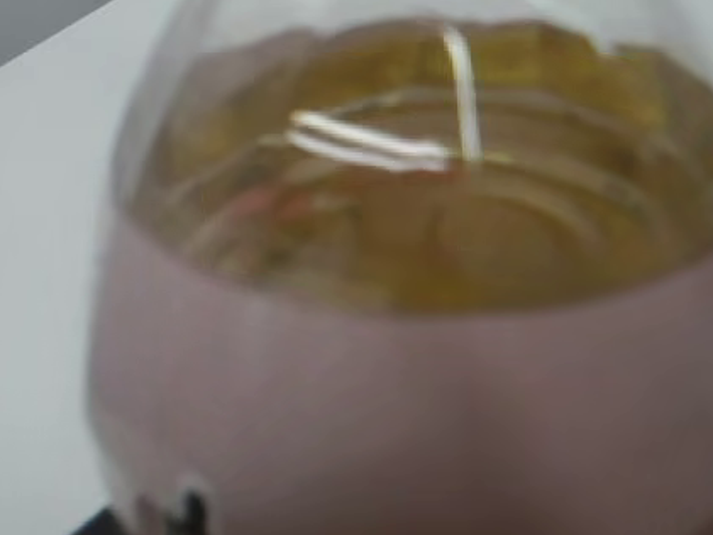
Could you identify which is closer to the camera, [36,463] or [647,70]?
[36,463]

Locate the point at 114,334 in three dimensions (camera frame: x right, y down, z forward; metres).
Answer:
(-0.084, 0.023, 0.300)

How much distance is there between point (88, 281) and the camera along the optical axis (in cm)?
31.6

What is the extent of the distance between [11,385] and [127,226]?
0.073 meters

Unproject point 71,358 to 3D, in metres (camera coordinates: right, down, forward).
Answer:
(-0.095, 0.030, 0.293)

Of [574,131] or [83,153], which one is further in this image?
[83,153]

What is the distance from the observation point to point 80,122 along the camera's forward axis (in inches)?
15.38

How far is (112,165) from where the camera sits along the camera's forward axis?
14.20 inches

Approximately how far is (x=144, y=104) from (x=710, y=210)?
0.812 feet

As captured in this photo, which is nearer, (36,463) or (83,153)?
(36,463)

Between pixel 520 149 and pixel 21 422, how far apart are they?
0.198 metres

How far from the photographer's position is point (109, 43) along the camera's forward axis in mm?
438

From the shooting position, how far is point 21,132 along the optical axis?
0.396m

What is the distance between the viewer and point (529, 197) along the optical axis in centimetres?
30.2

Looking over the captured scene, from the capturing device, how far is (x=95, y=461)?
26.2 cm

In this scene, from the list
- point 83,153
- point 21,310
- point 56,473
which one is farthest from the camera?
point 83,153

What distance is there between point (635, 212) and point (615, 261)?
0.92 inches

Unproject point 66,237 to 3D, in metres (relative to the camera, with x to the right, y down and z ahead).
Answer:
(-0.113, -0.012, 0.336)

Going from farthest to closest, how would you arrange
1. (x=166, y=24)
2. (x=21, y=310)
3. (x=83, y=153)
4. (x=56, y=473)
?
(x=166, y=24), (x=83, y=153), (x=21, y=310), (x=56, y=473)

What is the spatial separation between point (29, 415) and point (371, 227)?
0.128 m

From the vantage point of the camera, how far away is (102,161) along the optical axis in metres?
0.366

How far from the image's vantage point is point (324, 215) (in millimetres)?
311

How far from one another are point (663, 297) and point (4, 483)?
21.5cm
